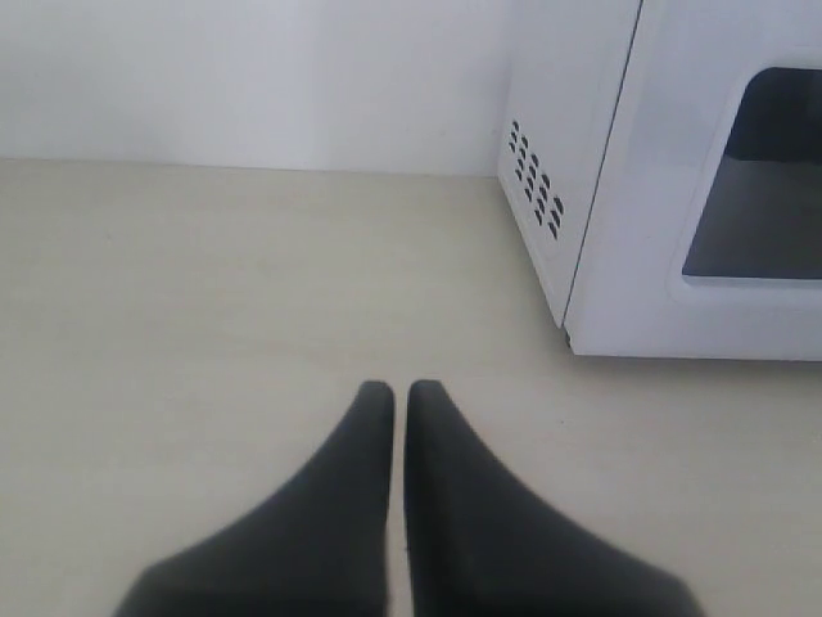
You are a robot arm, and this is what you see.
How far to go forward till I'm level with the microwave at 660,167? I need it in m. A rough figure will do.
Around 0.24 m
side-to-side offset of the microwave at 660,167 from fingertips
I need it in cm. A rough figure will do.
Right 13 cm
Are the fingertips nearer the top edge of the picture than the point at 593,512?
Yes
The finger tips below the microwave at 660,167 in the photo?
Yes
